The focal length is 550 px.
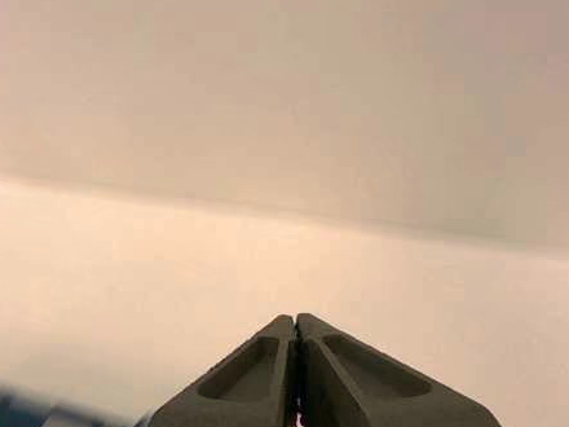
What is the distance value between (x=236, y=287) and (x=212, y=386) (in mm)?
532

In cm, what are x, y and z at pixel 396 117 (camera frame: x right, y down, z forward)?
(11.6, -10.0, 58.4)

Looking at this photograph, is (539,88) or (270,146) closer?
(539,88)

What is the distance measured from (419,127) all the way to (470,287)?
0.599 ft

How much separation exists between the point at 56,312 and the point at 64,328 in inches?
1.06

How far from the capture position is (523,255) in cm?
63.7

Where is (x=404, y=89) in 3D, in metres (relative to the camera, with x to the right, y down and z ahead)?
(0.119, -0.123, 0.563)

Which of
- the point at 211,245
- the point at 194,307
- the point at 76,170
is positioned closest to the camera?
the point at 194,307

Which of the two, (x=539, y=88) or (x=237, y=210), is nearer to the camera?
(x=539, y=88)

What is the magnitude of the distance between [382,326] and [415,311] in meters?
0.042

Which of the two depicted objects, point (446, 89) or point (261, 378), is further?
point (446, 89)

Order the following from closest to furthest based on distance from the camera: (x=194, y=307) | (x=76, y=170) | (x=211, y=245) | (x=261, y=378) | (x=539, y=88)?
(x=261, y=378) < (x=539, y=88) < (x=194, y=307) < (x=211, y=245) < (x=76, y=170)

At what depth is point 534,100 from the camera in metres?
0.537

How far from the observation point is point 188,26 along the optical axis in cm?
57.9

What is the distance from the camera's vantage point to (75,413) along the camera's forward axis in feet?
1.358

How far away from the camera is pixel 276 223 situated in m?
0.695

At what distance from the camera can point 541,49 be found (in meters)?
0.508

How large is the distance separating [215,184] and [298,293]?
0.622 ft

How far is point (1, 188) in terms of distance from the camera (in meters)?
0.785

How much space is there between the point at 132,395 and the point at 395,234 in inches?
13.87

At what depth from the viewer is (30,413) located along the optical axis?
0.415 m

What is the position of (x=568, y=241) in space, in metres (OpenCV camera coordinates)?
(0.315, 0.032, 0.623)

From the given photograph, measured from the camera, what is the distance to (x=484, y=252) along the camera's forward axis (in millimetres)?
642
